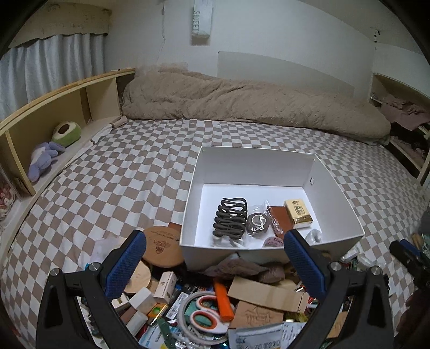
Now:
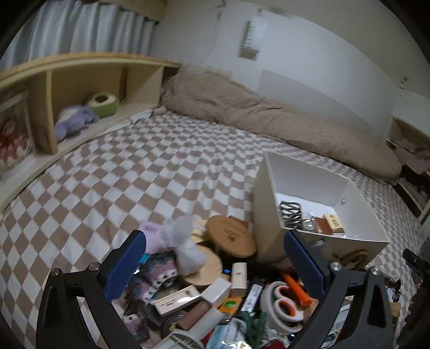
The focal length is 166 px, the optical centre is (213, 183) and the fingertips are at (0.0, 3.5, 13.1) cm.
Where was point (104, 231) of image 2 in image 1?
[72, 254]
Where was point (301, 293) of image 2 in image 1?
[224, 305]
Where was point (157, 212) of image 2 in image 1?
[109, 230]
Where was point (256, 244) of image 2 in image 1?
[182, 254]
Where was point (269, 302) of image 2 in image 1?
[181, 314]
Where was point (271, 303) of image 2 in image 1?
[184, 315]
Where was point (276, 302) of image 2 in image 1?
[192, 314]
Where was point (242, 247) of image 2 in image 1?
[168, 257]
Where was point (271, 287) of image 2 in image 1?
[189, 298]
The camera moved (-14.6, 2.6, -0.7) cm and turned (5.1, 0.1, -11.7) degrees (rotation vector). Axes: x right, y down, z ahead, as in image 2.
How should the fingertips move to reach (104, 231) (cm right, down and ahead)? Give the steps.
Same point in image 1: (72, 254)
Lens distortion: too large to triangulate
Depth ~ 23.0 cm
Right of the camera ~ -18.5 cm
Down from the camera ~ 8.1 cm
From the fingertips = (right, down, depth) - fingertips = (-18.5, 8.1, 23.0) - (0.0, 3.5, 13.1) = (-18.5, 4.6, 9.9) cm
Between the fingers? no
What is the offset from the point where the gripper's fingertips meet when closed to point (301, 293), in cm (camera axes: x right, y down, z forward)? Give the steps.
Same point in image 1: (224, 305)
Lens distortion: too large to triangulate
Depth ~ 16.9 cm
Right of the camera ~ 12.3 cm
Down from the camera ~ 15.3 cm
From the fingertips = (right, down, depth) - fingertips = (12.3, 15.3, 16.9) - (0.0, 3.5, 13.1) = (12.3, 11.8, 3.8) cm
Between the fingers? no
